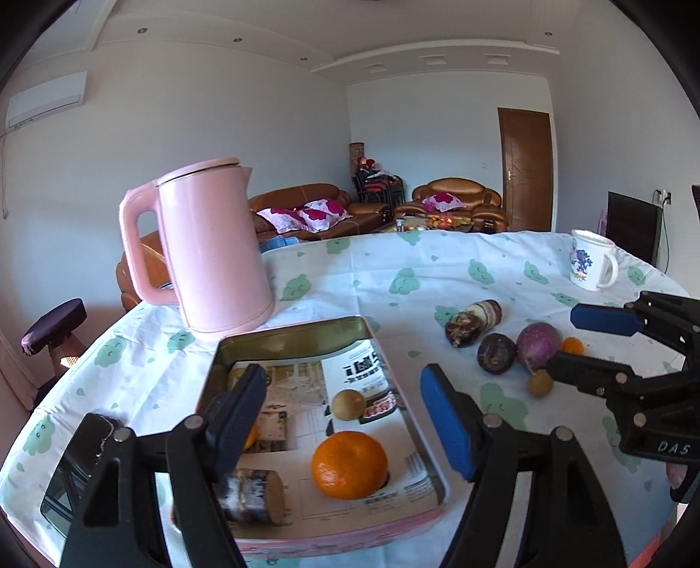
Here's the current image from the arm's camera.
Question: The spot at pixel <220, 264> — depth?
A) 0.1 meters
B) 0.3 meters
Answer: B) 0.3 meters

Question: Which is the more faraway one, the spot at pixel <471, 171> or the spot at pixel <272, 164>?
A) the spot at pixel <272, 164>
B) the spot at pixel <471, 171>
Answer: B) the spot at pixel <471, 171>

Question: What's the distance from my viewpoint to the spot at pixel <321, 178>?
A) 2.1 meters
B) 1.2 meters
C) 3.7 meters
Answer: C) 3.7 meters

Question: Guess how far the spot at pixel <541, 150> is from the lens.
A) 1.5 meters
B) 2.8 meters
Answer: B) 2.8 meters

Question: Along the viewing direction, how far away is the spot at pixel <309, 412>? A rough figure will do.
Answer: 0.2 meters

